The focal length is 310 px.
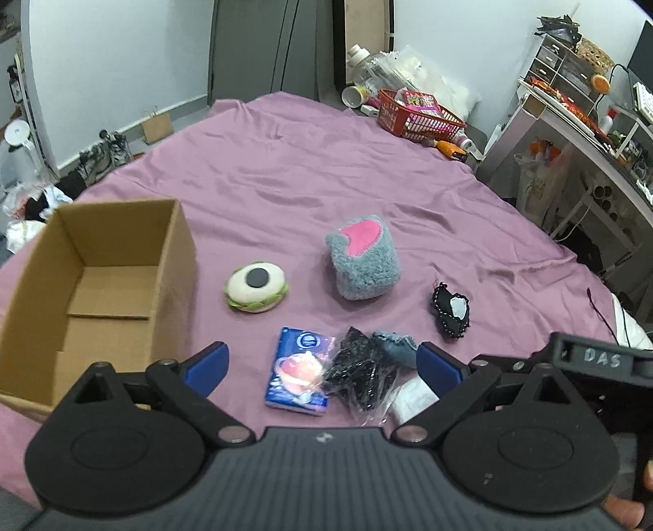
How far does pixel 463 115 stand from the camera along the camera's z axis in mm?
771

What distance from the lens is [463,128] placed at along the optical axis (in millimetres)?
621

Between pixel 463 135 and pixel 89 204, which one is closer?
pixel 89 204

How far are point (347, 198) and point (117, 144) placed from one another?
1142 mm

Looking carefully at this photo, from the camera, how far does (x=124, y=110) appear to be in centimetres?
102.8

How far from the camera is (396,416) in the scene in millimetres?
238

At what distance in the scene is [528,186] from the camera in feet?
2.439

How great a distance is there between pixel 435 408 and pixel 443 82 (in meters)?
1.022

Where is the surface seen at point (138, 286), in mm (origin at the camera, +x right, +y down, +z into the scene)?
(-199, 16, 285)

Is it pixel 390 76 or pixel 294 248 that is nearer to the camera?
pixel 294 248

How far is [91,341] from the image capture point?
240 millimetres

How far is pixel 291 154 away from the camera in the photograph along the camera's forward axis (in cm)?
46.5

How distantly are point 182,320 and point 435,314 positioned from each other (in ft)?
0.863

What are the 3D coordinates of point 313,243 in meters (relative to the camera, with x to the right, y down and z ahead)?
(-0.012, -0.035, 0.366)

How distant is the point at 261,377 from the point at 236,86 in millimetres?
1533

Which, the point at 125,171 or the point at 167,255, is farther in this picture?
the point at 125,171

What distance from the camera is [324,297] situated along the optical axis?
32.4 centimetres

